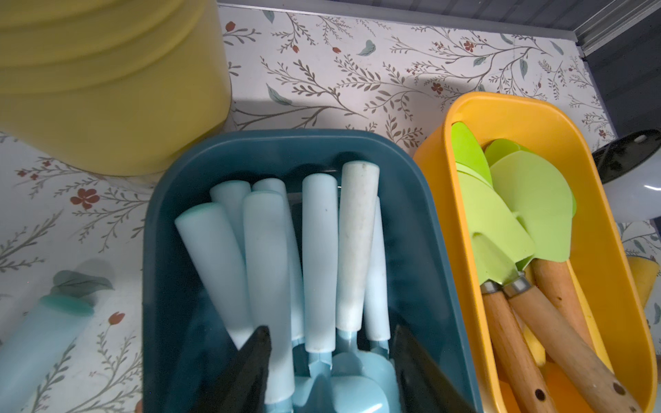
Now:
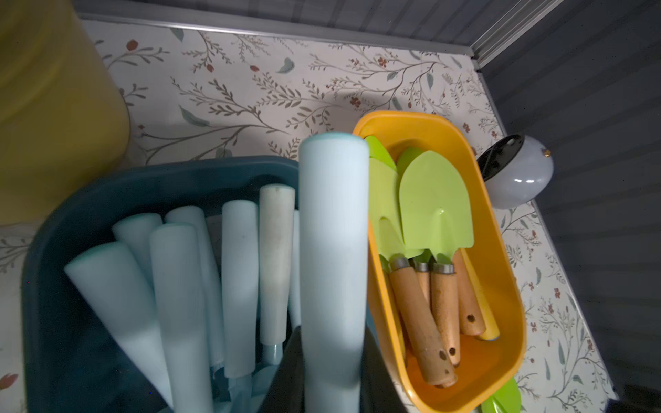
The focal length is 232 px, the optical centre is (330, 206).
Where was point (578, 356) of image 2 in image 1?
out of view
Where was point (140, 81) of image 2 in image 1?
[235, 60]
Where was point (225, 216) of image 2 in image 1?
[306, 191]
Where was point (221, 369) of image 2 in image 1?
[301, 344]
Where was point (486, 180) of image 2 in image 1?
[604, 183]
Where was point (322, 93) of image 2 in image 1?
[402, 77]
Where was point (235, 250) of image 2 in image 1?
[319, 225]
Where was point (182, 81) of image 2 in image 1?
[270, 61]
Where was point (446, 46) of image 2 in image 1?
[544, 30]
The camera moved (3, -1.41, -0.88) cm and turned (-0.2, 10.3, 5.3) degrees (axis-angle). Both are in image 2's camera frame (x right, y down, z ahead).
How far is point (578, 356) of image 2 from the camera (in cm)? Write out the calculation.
Same point in image 1: out of view, so can't triangulate
Depth by eye ≈ 36.0 cm
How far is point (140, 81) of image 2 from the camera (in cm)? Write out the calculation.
Same point in image 1: (235, 60)
Lens distortion: small, but non-square pixels can throw off triangulation
Depth by eye ≈ 19.9 cm
